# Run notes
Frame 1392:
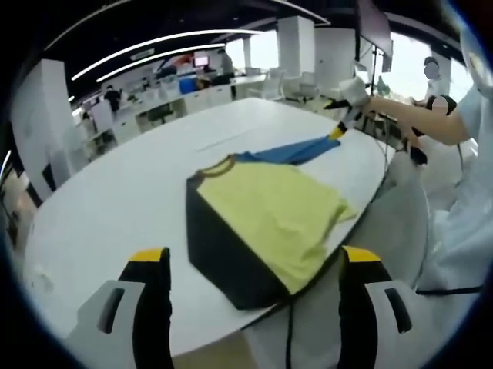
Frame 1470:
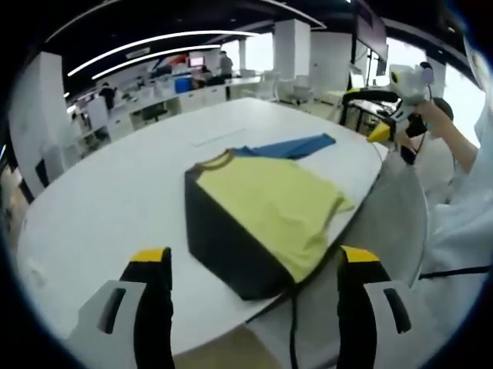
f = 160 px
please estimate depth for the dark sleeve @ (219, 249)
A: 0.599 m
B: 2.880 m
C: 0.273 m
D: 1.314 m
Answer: C
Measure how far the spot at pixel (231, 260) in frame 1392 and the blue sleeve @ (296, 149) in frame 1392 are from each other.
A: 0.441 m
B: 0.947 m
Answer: A
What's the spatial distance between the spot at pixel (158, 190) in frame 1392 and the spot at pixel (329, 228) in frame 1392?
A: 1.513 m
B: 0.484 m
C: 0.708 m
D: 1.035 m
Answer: B
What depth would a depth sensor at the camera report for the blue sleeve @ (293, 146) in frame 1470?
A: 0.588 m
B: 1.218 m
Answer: A
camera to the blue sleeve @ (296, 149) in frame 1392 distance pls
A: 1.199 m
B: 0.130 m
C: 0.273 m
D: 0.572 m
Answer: D
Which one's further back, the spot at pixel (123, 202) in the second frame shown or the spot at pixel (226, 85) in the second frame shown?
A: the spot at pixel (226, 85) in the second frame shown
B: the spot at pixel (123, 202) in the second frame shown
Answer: A
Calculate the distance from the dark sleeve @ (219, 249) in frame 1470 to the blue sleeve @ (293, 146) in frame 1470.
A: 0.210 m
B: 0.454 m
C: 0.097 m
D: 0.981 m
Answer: B
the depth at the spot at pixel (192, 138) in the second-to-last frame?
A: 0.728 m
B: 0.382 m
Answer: A
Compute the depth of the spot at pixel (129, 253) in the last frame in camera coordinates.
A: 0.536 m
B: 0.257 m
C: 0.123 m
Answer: B
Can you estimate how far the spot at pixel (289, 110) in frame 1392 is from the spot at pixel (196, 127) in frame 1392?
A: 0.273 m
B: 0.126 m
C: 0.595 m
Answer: C
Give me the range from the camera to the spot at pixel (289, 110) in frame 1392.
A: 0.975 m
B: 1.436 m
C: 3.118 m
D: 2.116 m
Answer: A
